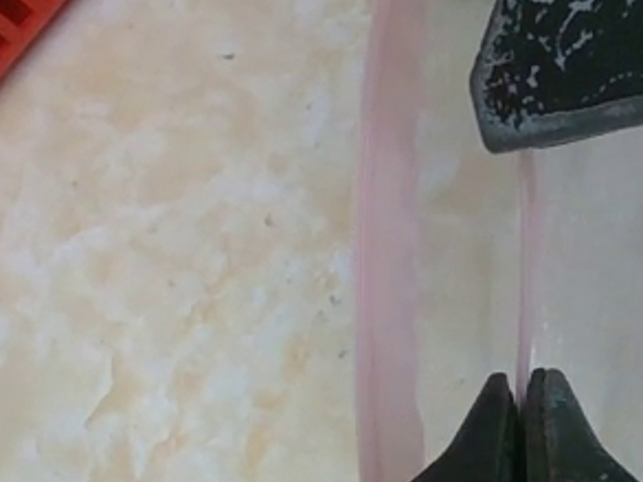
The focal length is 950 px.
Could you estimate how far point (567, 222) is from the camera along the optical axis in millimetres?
324

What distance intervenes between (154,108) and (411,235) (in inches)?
4.46

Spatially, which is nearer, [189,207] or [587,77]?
[587,77]

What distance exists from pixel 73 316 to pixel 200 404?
60 millimetres

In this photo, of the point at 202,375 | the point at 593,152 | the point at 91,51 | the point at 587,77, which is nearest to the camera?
the point at 587,77

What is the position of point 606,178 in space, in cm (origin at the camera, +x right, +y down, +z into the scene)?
(10.0, -2.2, 32.3)

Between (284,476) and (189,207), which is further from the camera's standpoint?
(189,207)

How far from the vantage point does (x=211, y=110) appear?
1.231ft

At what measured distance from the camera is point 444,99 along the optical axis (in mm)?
350

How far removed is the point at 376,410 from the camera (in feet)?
1.077

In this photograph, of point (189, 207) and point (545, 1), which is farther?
point (189, 207)

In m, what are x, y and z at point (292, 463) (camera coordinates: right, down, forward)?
(-0.009, 0.077, 0.336)

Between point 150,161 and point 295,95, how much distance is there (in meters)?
0.060

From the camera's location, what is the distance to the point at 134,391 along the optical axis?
0.359 metres

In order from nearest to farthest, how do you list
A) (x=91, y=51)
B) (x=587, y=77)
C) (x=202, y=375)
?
(x=587, y=77) < (x=202, y=375) < (x=91, y=51)

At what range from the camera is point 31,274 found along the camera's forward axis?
38.1 cm

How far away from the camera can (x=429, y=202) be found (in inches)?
13.47

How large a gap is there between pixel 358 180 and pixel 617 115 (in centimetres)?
22.4

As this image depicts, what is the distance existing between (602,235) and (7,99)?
235 mm

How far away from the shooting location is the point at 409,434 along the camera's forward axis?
324 millimetres

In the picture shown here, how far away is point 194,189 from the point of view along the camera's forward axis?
0.370 m

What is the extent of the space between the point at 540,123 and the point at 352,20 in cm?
24.3

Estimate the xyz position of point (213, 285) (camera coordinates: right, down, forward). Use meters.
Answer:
(-0.037, 0.017, 0.359)
